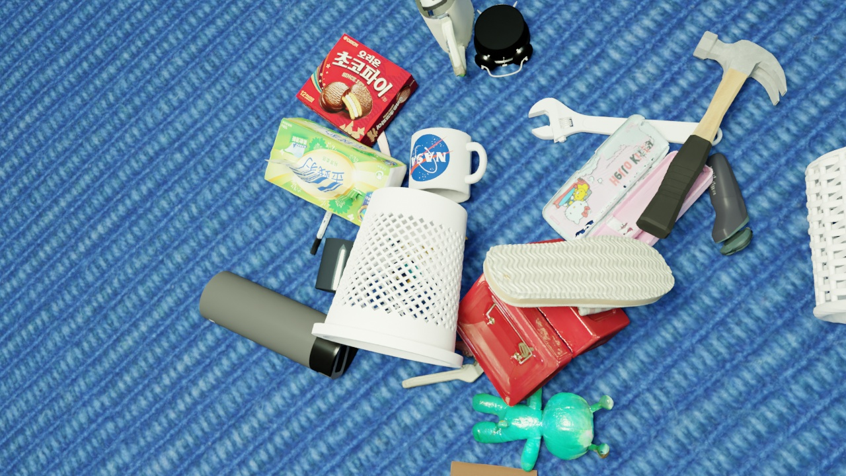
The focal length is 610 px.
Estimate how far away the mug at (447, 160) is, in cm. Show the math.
Edges: (409, 165), (487, 165)
True size: about 11.4 cm
Apparent size = 487 - 409 = 78 px
Depth = focal length * true size / apparent size = 610 * 11.4 / 78 = 89.2 cm
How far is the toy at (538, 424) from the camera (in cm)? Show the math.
Edges: (476, 410), (612, 399)
True size: about 18.3 cm
Apparent size = sqrt((612 - 476)^2 + (410 - 399)^2) = 136 px
Depth = focal length * true size / apparent size = 610 * 18.3 / 136 = 82.1 cm
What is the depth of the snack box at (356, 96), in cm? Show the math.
Edges: (321, 62), (394, 116)
True size: about 14.8 cm
Apparent size = sqrt((394 - 321)^2 + (116 - 62)^2) = 91 px
Depth = focal length * true size / apparent size = 610 * 14.8 / 91 = 99.2 cm
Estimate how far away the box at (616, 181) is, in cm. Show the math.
Edges: (543, 215), (675, 153)
True size: about 20.5 cm
Apparent size = sqrt((675 - 543)^2 + (215 - 153)^2) = 146 px
Depth = focal length * true size / apparent size = 610 * 20.5 / 146 = 85.7 cm
